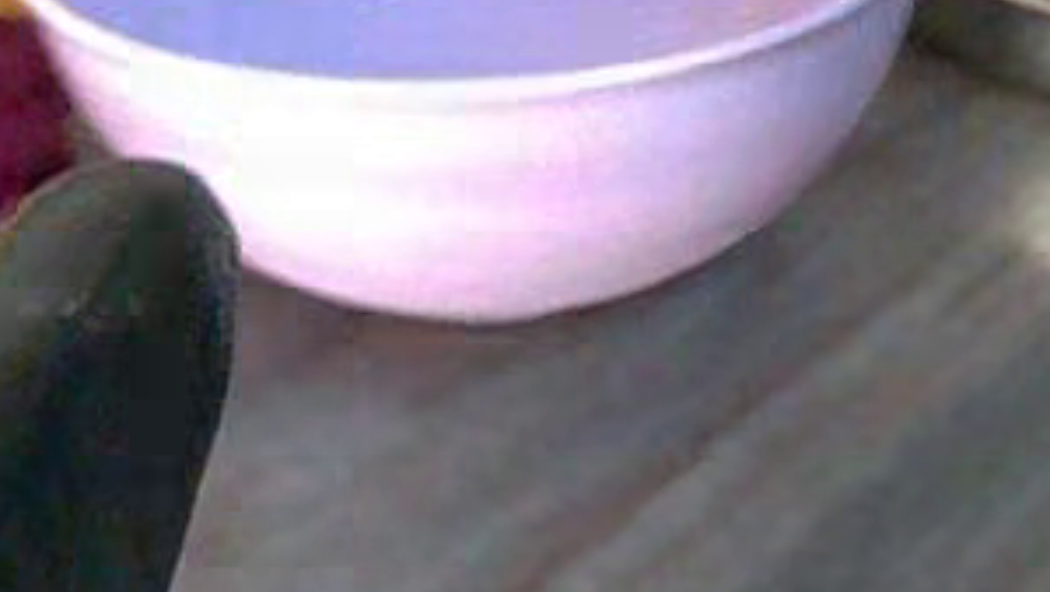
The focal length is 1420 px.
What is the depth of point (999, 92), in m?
0.282
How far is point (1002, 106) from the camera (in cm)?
27.7
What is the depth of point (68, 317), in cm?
7.3
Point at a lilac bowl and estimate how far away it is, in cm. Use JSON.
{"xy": [477, 1], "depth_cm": 26.2}
